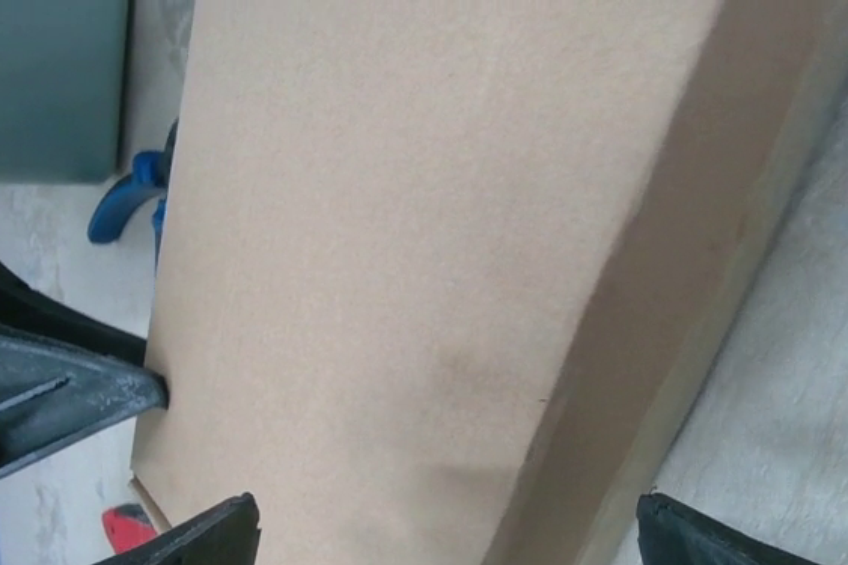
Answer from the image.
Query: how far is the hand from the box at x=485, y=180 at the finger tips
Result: around 6.7 cm
